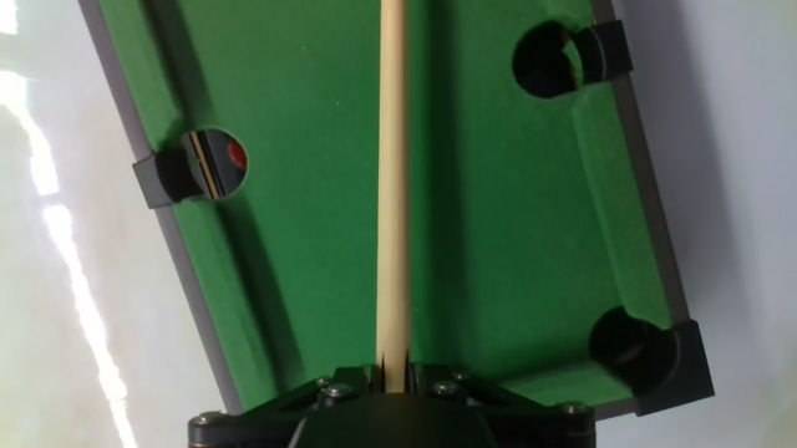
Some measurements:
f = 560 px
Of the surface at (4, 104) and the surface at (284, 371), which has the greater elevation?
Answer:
The surface at (284, 371)
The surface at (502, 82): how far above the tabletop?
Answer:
2.3 inches
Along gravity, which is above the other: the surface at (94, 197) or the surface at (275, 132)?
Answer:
The surface at (275, 132)
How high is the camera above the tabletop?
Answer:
13.2 inches
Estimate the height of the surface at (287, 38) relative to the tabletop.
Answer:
2.2 inches
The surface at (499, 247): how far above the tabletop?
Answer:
2.3 inches
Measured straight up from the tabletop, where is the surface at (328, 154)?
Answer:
2.2 inches
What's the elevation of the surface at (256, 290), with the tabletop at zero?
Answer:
2.4 inches
